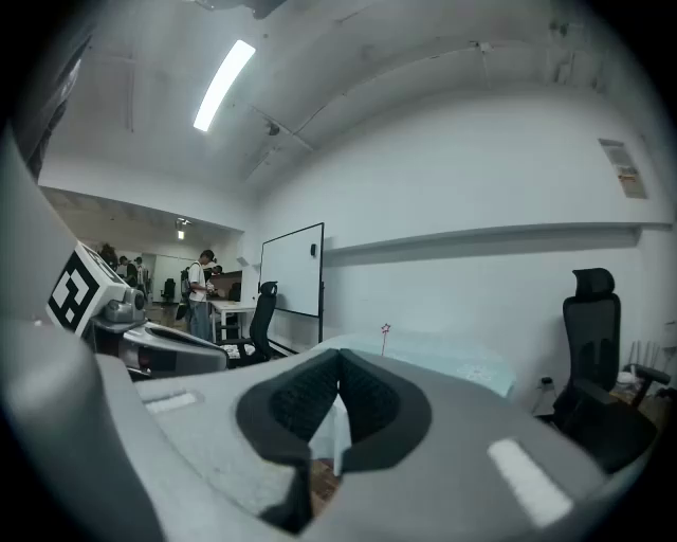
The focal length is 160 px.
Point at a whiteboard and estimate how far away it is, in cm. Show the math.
Location: (288, 263)
Edges: (289, 310), (292, 233)
Apparent size = sqrt((292 - 289)^2 + (310 - 233)^2) = 77 px
Actual size ≈ 86.4 cm
Depth = focal length * actual size / apparent size = 160 * 86.4 / 77 = 179.5 cm
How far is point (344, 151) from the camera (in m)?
1.681
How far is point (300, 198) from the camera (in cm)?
206.1
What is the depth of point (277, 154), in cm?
215.6
